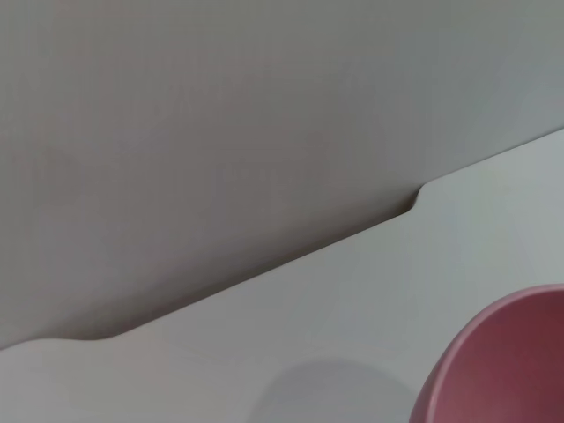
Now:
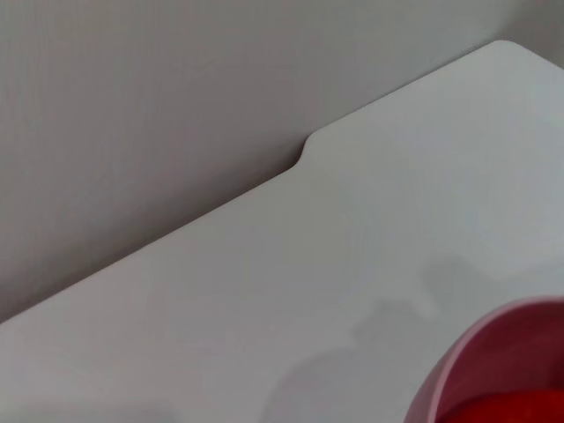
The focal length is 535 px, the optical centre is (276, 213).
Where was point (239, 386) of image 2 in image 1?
[367, 391]
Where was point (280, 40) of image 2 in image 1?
[420, 103]
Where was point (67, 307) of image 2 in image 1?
[225, 305]
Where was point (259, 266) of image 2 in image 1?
[381, 294]
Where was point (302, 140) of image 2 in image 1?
[416, 189]
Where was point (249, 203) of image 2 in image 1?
[371, 238]
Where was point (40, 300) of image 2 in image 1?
[195, 299]
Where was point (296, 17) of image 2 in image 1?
[436, 85]
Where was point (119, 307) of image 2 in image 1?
[266, 311]
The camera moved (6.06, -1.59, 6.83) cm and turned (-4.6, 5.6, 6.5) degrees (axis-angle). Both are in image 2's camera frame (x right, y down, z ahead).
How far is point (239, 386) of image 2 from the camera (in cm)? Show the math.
Same point in image 1: (367, 391)
Lens distortion: small
With the camera's turn undone = (367, 391) rotated by (4.6, -5.6, -6.5) degrees = (329, 334)
Parallax in x = 329 − 239 = 90 px
Pixels from centre = 329 − 276 = 53 px
Depth = (focal length × move right − pixels from centre × move ahead) ÷ parallax = (535 × 6.06 − 53 × 6.83) ÷ 90 = (3242.1 − 361.99) ÷ 90 = 2880.11 ÷ 90 = 32.0 cm
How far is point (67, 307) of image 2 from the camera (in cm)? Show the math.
Same point in image 1: (225, 305)
Lens distortion: small
With the camera's turn undone = (225, 305) rotated by (4.6, -5.6, -6.5) degrees = (181, 270)
Parallax in x = 181 − 67 = 114 px
Pixels from centre = 181 − 276 = -95 px
Depth = (focal length × move right − pixels from centre × move ahead) ÷ parallax = (535 × 6.06 − (-95) × 6.83) ÷ 114 = (3242.1 − (-648.85)) ÷ 114 = 3890.95 ÷ 114 = 34.1 cm
